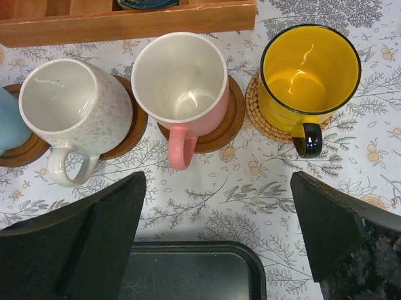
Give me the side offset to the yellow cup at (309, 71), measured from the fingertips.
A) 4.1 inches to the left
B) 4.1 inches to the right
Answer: B) 4.1 inches to the right
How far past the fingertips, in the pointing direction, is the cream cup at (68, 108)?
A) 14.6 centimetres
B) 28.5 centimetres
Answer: A) 14.6 centimetres
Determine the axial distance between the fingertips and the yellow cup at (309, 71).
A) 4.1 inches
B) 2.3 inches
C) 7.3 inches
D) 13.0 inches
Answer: C) 7.3 inches
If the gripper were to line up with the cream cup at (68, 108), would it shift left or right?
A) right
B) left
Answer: B) left
